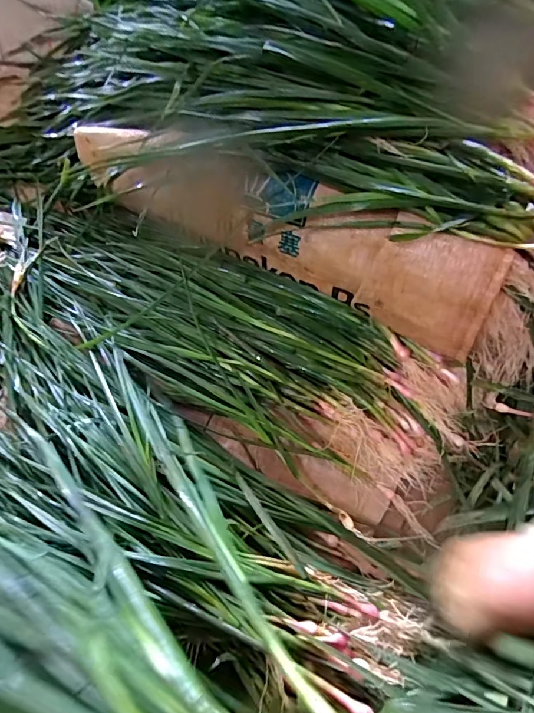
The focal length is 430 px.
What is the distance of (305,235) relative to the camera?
46.7cm

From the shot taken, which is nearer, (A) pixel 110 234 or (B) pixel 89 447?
(B) pixel 89 447

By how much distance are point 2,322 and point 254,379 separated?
338mm

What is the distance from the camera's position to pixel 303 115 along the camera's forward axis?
0.443 metres

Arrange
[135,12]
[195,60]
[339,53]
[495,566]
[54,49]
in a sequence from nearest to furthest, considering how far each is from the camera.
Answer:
[495,566], [339,53], [195,60], [135,12], [54,49]

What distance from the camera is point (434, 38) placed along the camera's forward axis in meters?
0.427

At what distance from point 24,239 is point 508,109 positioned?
0.658 meters

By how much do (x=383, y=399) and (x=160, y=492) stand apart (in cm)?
27.2

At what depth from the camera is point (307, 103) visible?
1.443 feet

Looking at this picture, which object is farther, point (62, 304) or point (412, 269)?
point (62, 304)

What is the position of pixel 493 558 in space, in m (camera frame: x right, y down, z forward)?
(0.199, 0.178, 0.367)

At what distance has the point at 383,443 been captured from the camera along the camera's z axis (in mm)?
494

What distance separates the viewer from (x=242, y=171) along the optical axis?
18.27 inches

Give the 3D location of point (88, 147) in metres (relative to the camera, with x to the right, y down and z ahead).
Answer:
(-0.218, -0.255, 0.539)

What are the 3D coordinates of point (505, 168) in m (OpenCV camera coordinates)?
(0.220, -0.172, 0.399)

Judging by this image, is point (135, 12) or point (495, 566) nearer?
point (495, 566)

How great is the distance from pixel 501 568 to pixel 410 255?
0.963ft

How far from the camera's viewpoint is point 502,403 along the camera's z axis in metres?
0.482

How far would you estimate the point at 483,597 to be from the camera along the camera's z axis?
0.351m

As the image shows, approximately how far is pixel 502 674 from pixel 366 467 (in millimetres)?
217

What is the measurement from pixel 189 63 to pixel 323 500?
0.498 m

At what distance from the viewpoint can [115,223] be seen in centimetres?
68.1

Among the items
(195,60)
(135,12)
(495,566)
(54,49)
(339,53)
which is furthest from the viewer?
(54,49)
